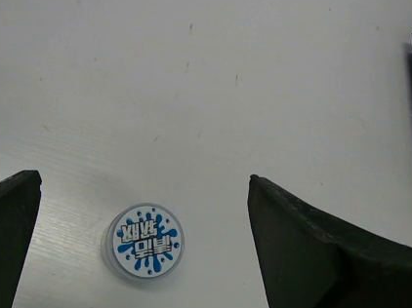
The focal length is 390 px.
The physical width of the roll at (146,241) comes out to 2.4 inches.
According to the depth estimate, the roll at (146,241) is 12.4 inches from the camera.
